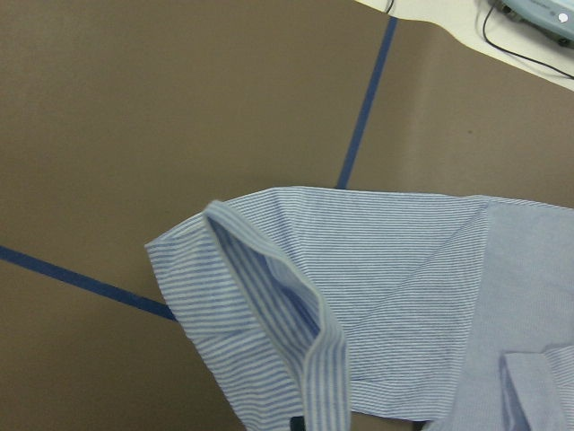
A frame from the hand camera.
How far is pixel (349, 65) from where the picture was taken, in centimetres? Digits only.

46.1

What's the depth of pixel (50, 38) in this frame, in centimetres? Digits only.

40.4

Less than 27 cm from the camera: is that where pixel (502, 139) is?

no

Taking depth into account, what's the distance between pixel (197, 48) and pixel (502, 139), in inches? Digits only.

13.7

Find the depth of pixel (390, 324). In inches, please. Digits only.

14.7

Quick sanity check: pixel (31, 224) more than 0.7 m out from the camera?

no

